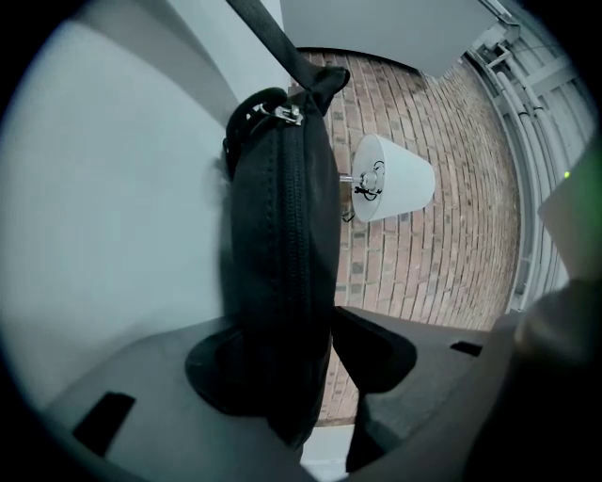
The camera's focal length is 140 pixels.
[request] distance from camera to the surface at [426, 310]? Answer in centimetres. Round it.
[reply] 47 centimetres or so.
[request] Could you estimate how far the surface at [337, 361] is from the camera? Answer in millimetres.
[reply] Looks like 505 millimetres.
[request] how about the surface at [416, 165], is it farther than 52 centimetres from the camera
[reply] no
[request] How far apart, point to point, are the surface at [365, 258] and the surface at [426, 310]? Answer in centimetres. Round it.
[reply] Close to 42 centimetres.
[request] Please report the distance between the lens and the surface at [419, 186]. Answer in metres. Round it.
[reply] That's 0.25 metres.
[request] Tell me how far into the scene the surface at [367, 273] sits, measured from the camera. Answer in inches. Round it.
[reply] I'd estimate 18 inches.
